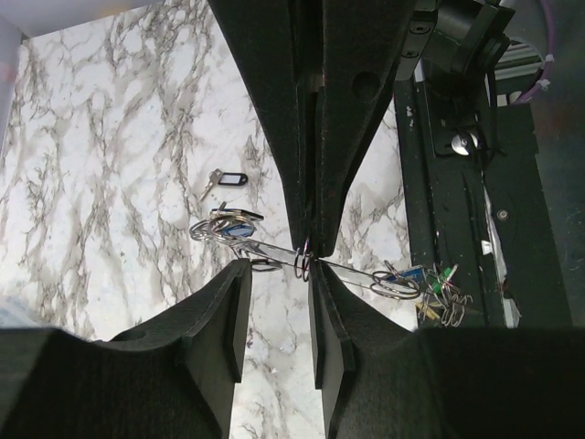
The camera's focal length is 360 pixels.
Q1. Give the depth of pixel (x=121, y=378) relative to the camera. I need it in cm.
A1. 4.7

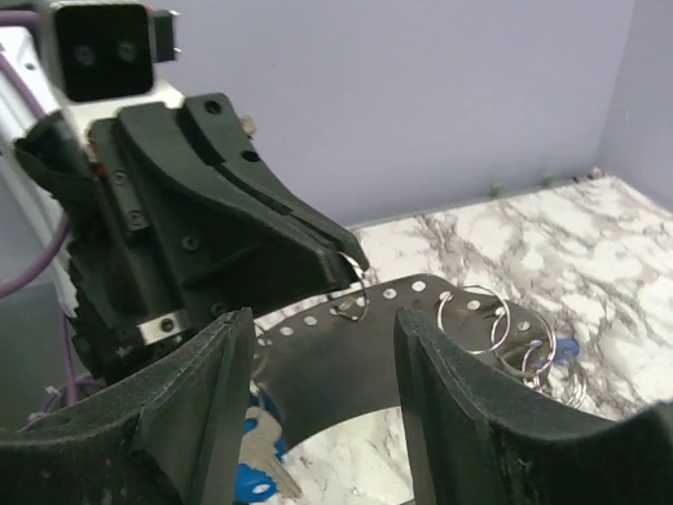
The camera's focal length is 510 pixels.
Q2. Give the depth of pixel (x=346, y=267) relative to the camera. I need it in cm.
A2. 15.7

